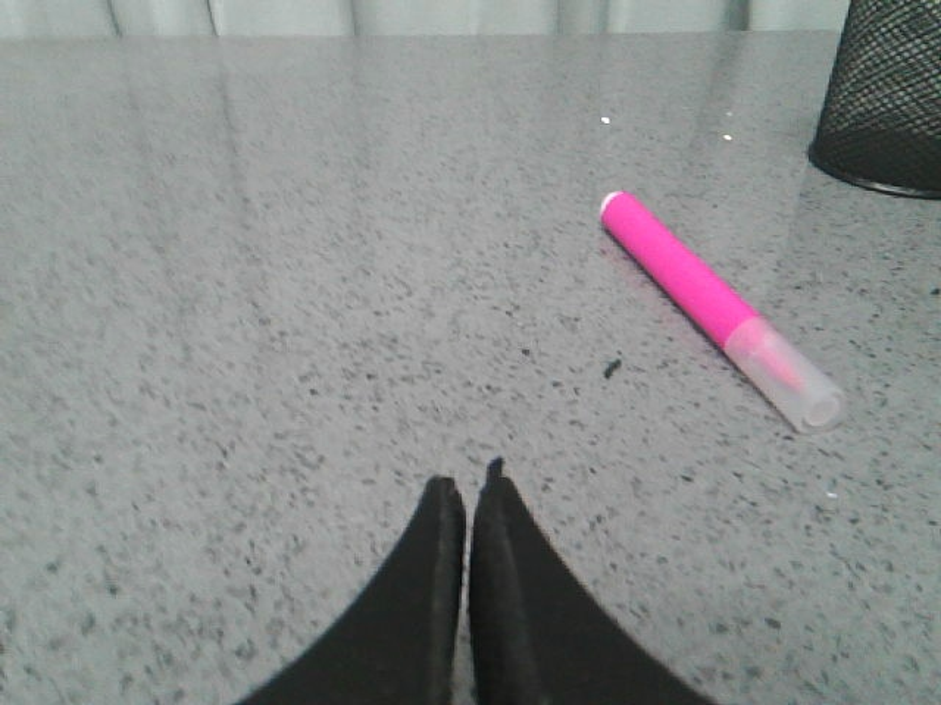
The distance from the fingertips to the slim magenta-pink pen at (804, 395) is 12 centimetres.
